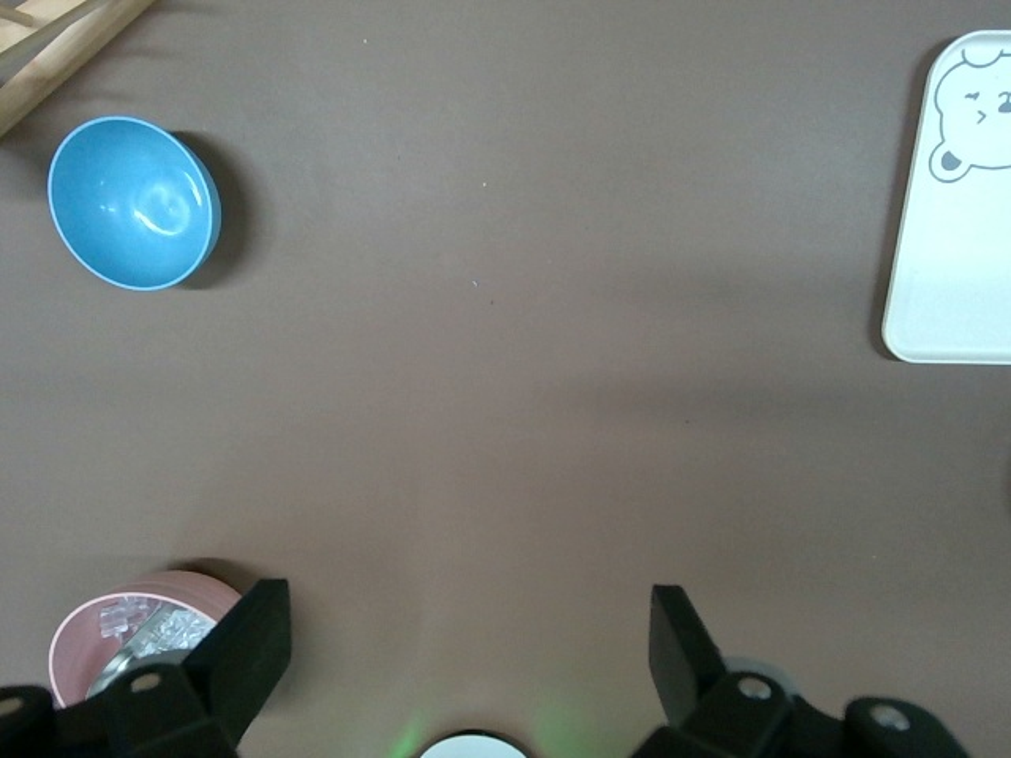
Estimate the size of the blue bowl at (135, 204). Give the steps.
Real size ≈ 13.1 cm
Edges: (77, 257), (186, 148)
Size in the image = √((186 − 77)² + (257 − 148)²) = 154 px
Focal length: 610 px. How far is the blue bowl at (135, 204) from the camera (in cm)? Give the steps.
Distance = focal length × real size / size in the image = 610 × 13.1 / 154 = 51.9 cm
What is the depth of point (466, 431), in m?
0.593
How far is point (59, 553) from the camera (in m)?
0.644
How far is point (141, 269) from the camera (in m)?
0.532
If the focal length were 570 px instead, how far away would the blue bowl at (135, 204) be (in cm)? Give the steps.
Distance = focal length × real size / size in the image = 570 × 13.1 / 154 = 48.5 cm
